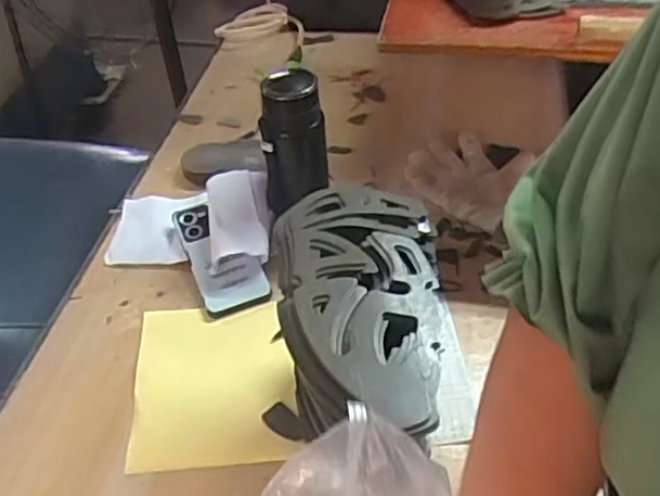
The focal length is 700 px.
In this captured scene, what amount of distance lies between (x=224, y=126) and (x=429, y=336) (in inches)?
27.42

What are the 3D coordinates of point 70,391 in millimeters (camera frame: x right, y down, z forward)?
(-284, 156, 754)

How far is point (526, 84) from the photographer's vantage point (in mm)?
1159

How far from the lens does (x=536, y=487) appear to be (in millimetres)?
337

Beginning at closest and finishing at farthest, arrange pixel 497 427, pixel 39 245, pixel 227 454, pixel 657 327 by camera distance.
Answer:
pixel 657 327 < pixel 497 427 < pixel 227 454 < pixel 39 245

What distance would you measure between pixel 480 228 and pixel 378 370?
45.4cm

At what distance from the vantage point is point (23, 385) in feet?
2.508

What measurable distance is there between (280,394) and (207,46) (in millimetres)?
2062

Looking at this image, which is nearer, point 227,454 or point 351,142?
point 227,454

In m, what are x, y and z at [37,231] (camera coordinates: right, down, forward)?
(-0.578, -0.032, 1.339)

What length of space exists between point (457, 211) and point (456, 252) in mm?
69

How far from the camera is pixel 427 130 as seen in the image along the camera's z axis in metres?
1.164

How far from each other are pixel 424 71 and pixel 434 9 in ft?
1.209

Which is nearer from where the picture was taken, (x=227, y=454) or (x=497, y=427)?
(x=497, y=427)

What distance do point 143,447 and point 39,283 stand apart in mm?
693

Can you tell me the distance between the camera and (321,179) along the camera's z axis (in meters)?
0.863

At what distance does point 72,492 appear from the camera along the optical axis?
2.242 feet

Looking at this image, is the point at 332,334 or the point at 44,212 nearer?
the point at 332,334

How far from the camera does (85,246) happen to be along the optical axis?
130.8 centimetres

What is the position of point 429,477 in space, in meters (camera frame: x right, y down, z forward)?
(0.054, 0.126, 0.399)

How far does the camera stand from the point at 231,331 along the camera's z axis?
0.817 meters

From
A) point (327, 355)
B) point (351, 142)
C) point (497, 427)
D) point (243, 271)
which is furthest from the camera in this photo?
point (351, 142)

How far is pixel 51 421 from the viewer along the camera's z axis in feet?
2.391
